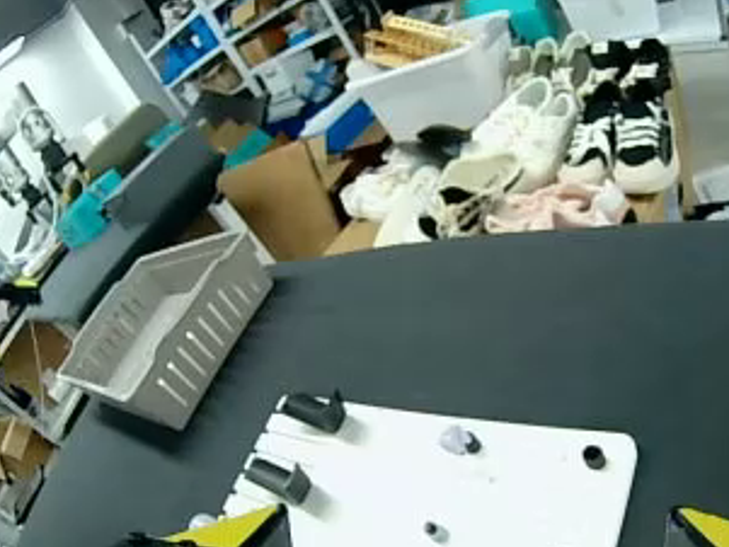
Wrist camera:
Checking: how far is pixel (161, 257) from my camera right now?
76.0 centimetres

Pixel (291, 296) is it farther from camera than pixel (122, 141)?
no

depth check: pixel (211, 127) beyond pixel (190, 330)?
yes

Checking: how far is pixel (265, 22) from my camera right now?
373.4 centimetres

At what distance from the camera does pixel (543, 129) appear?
92.0 centimetres

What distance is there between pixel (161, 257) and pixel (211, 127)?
354.3 centimetres

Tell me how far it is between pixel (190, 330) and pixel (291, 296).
12.4 centimetres

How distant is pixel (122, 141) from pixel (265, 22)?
142.1 centimetres

